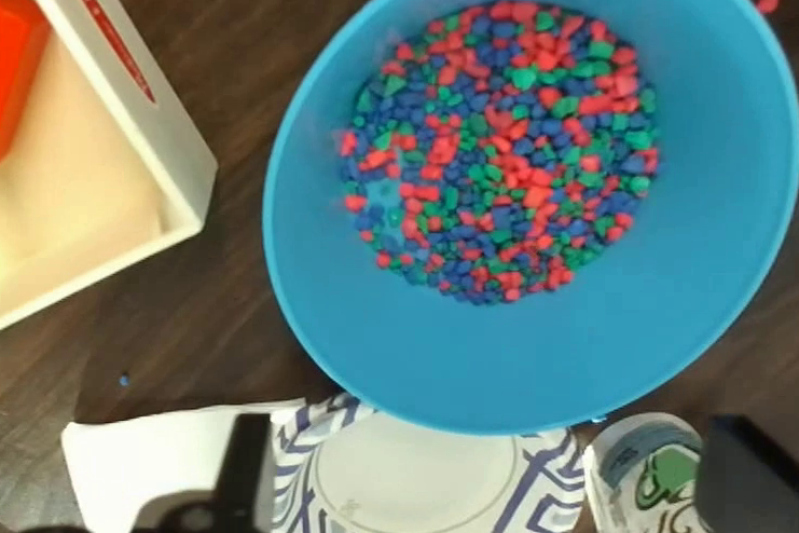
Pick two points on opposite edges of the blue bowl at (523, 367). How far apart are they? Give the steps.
True span ≈ 17.3 cm
Edges: (264, 199), (795, 199)
Span in the image = 795 - 264 = 531 px
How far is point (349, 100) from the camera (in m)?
0.283
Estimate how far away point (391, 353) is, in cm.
31.2
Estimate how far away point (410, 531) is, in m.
0.409
